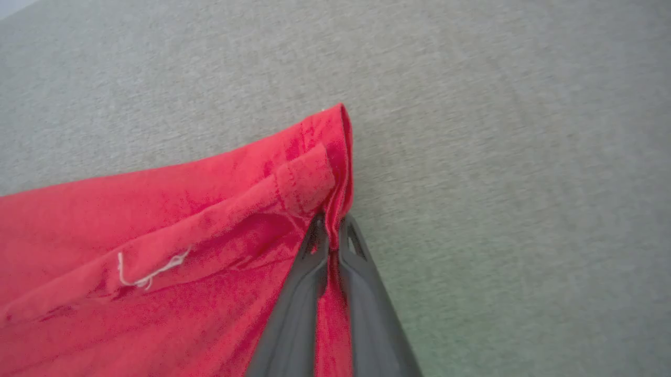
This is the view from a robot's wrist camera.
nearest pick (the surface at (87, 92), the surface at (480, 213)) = surface at (480, 213)
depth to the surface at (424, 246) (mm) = 116
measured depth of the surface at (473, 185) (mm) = 119
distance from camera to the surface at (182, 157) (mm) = 138
